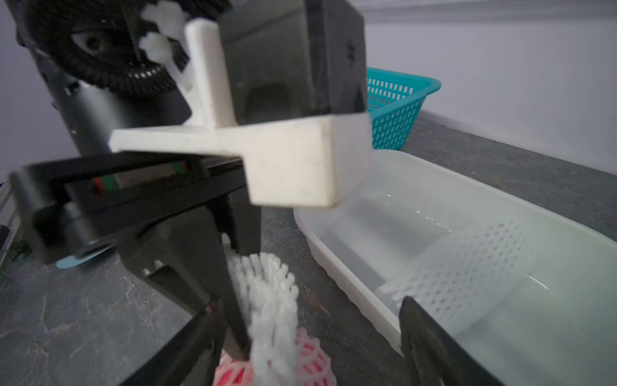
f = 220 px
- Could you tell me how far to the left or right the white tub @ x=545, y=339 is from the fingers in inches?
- My estimate is 7.0 in right.
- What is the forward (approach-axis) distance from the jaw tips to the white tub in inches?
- 1.5 in ahead.
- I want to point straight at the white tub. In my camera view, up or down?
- That's a move down.
